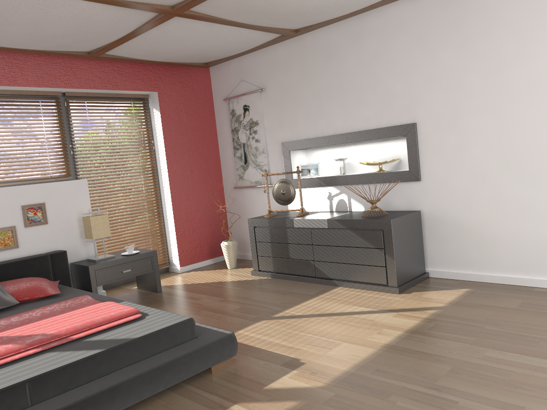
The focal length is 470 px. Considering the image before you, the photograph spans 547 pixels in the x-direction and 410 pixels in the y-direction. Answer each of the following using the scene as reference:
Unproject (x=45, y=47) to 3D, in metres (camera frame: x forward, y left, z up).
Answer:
(4.06, 1.96, 1.35)

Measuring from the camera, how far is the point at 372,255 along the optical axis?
3.95 meters

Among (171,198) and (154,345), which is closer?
(154,345)

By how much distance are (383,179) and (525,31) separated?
162 centimetres

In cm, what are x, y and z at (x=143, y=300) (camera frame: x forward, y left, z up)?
(449, 123, -90)

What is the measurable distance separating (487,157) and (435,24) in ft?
3.84

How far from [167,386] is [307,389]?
2.38ft

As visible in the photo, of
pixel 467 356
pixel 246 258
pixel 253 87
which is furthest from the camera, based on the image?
pixel 246 258

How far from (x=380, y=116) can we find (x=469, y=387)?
2.70m

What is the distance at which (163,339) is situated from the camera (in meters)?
2.62

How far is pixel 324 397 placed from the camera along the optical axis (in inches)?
90.4

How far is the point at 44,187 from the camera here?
4387 mm

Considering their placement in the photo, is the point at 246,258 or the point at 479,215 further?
the point at 246,258

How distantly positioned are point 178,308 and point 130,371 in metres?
1.71

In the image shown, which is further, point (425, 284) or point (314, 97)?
point (314, 97)

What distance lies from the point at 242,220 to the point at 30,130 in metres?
2.53

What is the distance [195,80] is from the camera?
5.76 m

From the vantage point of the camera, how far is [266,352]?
9.59 ft

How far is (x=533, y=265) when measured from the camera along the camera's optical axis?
362cm

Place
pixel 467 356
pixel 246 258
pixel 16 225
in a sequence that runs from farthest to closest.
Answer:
pixel 246 258
pixel 16 225
pixel 467 356

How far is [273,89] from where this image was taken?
17.1 ft

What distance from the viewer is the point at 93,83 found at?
15.9ft

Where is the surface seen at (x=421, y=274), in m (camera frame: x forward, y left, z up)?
(4.13, -1.29, -0.60)
